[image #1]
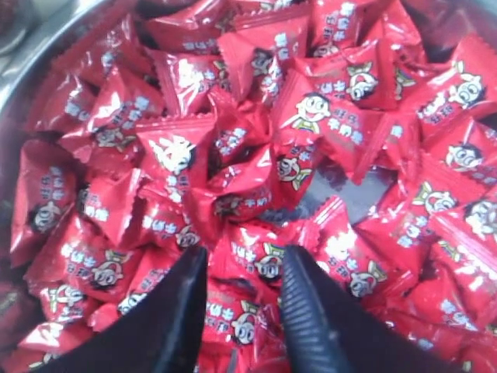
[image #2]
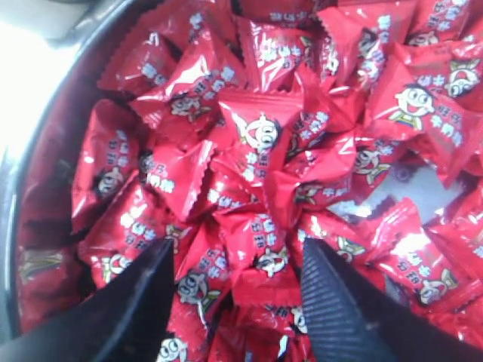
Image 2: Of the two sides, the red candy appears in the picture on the left.
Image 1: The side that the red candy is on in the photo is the left.
